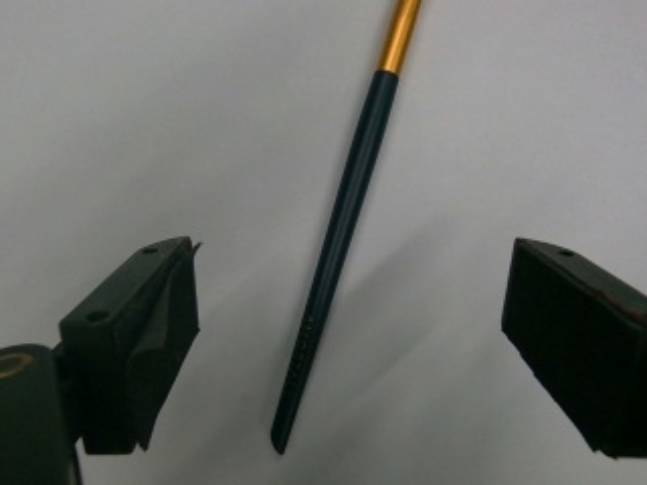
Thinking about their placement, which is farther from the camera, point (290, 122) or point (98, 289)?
point (290, 122)

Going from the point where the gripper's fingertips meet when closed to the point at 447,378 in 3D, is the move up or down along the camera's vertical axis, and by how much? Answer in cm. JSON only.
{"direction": "down", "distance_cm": 3.2}

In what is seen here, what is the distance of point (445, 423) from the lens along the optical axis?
0.417ft

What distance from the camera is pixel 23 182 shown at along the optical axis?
0.404 feet

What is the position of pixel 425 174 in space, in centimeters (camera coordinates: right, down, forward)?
(3.0, -2.0, 13.3)

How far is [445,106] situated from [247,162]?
6.3 centimetres

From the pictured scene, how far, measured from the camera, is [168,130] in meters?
0.13

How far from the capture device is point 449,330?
0.13m

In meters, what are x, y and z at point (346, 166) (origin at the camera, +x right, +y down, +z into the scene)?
(0.007, -0.022, 0.128)

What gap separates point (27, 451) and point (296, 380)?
0.08 metres

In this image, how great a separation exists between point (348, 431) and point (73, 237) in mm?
96

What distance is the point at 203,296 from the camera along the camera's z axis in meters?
0.12

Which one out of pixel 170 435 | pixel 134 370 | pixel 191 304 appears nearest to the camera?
pixel 134 370

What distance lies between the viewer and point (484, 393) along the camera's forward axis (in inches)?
5.06

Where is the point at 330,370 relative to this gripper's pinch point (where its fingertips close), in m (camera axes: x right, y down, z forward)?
(-0.004, 0.029, 0.012)

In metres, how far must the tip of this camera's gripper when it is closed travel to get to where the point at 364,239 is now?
0.02

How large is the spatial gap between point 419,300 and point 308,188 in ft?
0.15

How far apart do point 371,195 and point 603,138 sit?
76 millimetres

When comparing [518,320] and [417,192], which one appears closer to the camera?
[518,320]

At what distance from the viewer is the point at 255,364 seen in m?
0.12

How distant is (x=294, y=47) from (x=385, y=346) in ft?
0.31

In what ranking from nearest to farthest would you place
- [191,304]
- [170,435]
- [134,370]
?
[134,370], [191,304], [170,435]

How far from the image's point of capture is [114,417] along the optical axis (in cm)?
6.4

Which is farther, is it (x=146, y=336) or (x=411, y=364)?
(x=411, y=364)

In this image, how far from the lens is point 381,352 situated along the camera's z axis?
12.7 centimetres

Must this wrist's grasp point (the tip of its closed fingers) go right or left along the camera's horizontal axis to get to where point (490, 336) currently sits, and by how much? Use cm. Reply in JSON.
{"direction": "right", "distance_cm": 4.3}

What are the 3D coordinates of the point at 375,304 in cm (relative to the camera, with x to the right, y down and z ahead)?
(1.5, 1.8, 12.8)
